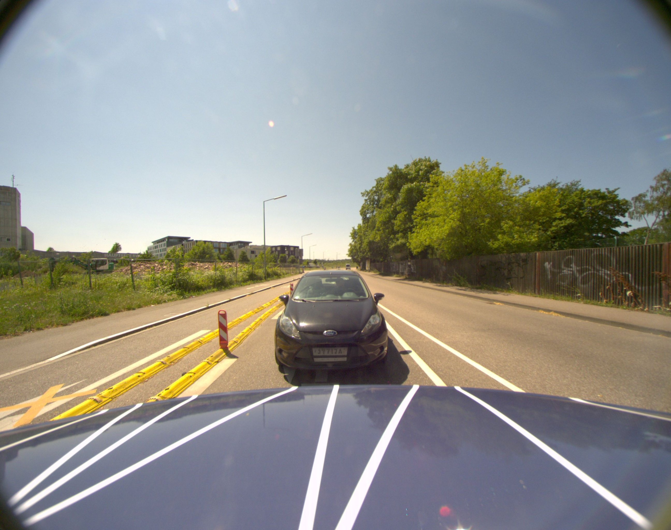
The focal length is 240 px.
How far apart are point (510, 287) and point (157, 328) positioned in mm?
15251

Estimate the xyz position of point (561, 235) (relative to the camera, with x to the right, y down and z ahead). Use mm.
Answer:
(45944, -6505, 48197)

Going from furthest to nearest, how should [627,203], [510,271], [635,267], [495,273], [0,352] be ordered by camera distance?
[627,203] > [495,273] > [510,271] > [635,267] > [0,352]

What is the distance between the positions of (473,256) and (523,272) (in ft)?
12.1

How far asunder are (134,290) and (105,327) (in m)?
7.47

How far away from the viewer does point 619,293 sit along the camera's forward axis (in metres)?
7.94

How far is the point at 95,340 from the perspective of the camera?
5.49 metres

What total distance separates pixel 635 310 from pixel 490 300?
4.10 m

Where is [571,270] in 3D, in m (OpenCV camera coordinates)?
(9.40, 0.13, 9.45)

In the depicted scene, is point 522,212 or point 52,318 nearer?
point 52,318

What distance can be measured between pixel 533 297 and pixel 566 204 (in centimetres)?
5143

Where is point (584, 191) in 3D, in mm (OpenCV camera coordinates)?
(47021, -14402, 44668)

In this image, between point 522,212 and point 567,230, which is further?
point 567,230

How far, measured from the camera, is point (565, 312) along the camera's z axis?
7.94m

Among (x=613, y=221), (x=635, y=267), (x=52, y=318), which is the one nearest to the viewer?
(x=52, y=318)

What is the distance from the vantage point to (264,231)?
24.3 m

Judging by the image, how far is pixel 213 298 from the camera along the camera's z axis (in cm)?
1232

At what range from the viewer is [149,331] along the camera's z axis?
6.27 metres

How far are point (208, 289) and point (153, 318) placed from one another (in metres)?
7.26

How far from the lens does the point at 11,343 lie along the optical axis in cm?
530

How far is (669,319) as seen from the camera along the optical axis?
6473mm

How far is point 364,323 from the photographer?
3.36 metres

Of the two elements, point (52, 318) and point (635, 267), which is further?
point (635, 267)
